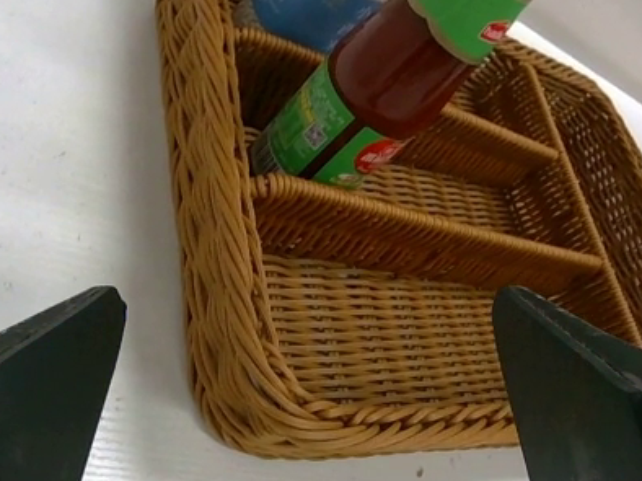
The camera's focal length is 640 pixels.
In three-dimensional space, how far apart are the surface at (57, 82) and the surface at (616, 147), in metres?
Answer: 0.435 metres
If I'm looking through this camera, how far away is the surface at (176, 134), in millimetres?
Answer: 309 millimetres
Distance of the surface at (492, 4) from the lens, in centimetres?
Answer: 22.6 centimetres
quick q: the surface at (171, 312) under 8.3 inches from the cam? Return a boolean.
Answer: False
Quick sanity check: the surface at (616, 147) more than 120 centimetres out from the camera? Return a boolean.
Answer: False
